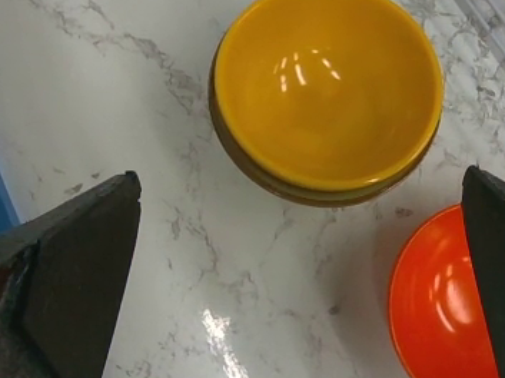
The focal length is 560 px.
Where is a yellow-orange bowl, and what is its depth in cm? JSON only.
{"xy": [326, 86], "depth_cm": 30.6}
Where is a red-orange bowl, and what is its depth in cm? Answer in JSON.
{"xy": [448, 335], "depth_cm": 31.1}
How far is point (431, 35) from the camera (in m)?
0.389
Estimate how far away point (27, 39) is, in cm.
37.3
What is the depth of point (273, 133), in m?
0.286
